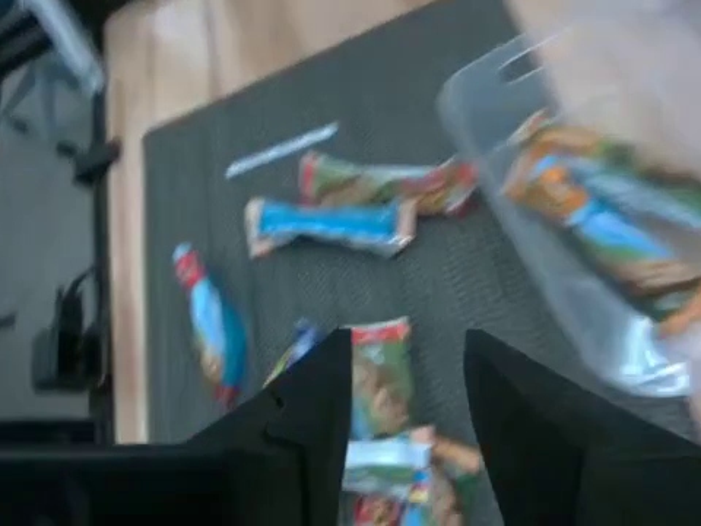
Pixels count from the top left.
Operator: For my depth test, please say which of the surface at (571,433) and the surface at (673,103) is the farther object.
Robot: The surface at (673,103).
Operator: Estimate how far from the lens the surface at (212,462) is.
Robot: 3.5 centimeters.
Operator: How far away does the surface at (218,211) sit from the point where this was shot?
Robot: 41.2 centimeters.
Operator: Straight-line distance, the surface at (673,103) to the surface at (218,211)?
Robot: 34.8 centimeters.
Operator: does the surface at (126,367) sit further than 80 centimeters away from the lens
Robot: No.
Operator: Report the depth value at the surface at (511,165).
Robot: 30.5 centimeters.
